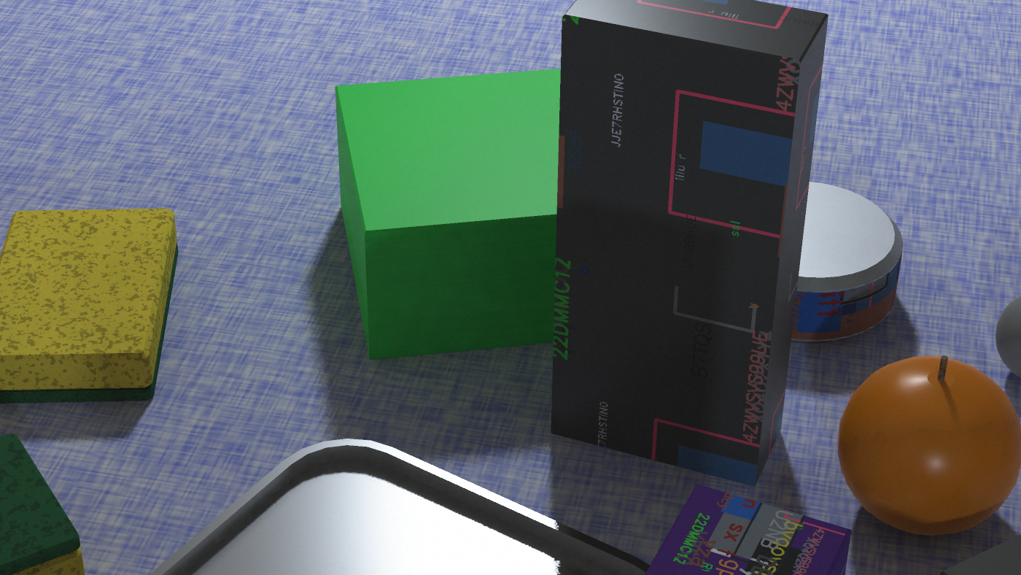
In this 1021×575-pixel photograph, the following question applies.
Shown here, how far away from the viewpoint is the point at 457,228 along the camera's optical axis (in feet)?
2.653

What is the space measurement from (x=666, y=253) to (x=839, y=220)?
166 millimetres

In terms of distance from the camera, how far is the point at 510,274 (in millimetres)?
827

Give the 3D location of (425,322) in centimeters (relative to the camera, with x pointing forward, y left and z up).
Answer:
(83.4, 3.6, -1.5)

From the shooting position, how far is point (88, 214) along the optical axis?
88.8 cm

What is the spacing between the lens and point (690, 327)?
2.442 ft

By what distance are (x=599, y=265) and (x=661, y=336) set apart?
0.122ft

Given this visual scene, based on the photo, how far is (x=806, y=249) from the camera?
0.850m

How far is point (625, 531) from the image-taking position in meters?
0.754

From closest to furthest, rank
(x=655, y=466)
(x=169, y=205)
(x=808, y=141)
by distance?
(x=808, y=141), (x=655, y=466), (x=169, y=205)

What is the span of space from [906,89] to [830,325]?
0.784 ft

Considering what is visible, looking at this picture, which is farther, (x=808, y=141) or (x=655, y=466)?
(x=655, y=466)

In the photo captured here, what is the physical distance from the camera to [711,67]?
67.9 centimetres

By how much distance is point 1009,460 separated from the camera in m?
0.724

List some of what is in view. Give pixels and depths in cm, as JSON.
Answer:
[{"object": "sponge", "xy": [84, 303], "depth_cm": 83.1}]

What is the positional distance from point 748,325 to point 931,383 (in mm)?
71

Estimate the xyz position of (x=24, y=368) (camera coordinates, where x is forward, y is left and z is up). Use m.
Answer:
(0.803, 0.199, -0.033)

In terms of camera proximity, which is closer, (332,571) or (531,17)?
(332,571)
